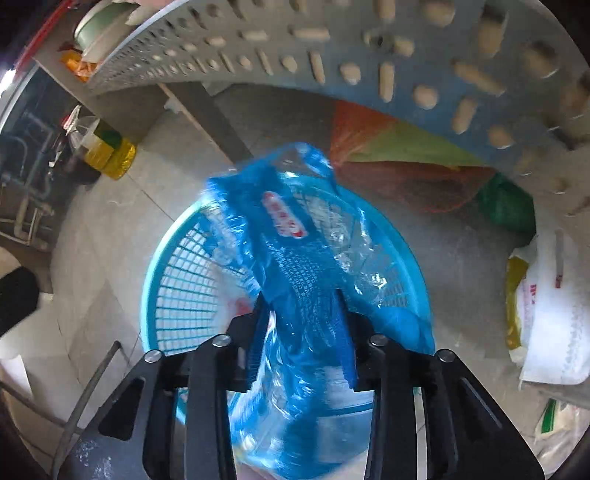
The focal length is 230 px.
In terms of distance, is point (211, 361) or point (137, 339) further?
point (137, 339)

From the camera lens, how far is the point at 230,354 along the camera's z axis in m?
0.075

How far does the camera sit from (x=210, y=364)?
0.212ft

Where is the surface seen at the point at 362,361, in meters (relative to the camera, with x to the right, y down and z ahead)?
(0.024, 0.043, 0.075)

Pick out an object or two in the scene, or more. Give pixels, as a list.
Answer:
- blue plastic bag (295, 251)

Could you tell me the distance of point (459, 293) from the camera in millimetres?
330

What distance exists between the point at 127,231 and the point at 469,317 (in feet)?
2.874

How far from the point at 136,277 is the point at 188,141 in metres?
0.424

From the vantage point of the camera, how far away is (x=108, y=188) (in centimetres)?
65.3

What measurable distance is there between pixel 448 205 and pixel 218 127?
0.435 metres

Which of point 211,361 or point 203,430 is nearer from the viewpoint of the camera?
point 203,430

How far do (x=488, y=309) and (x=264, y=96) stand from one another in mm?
758

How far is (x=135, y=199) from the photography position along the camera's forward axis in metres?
0.574

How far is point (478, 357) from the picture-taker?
29.0 centimetres

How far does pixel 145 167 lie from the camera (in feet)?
1.995

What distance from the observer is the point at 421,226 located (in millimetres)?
376

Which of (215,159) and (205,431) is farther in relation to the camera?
(215,159)

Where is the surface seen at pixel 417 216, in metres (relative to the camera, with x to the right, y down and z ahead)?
(0.219, -0.055, 0.382)
